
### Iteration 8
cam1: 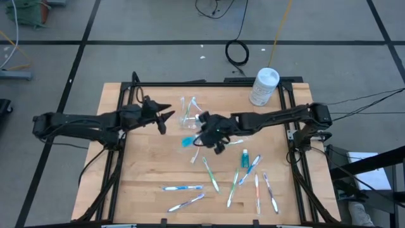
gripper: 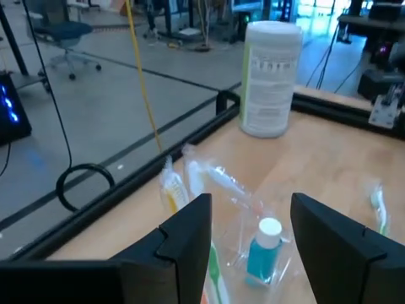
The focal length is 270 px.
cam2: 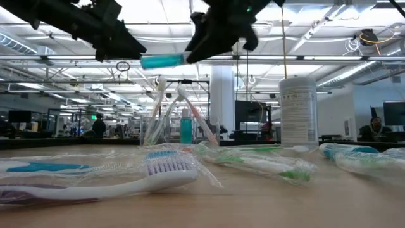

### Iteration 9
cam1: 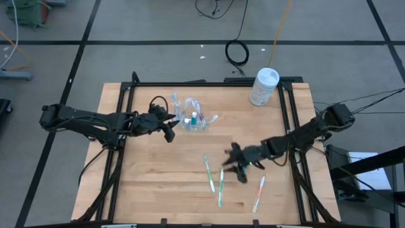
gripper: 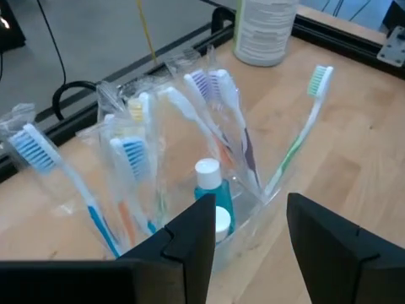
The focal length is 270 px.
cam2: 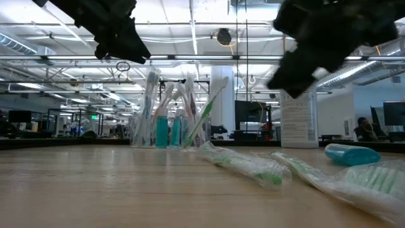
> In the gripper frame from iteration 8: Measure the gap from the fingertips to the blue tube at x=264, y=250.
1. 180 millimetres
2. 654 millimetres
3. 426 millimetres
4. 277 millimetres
1. 180 millimetres
